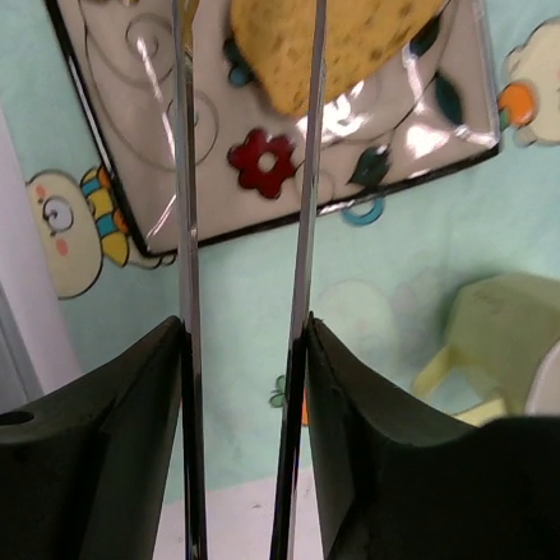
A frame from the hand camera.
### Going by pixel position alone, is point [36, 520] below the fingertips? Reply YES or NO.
YES

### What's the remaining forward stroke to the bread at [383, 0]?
17.3 centimeters

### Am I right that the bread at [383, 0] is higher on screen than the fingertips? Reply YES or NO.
YES

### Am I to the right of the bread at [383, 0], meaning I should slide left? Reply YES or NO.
NO

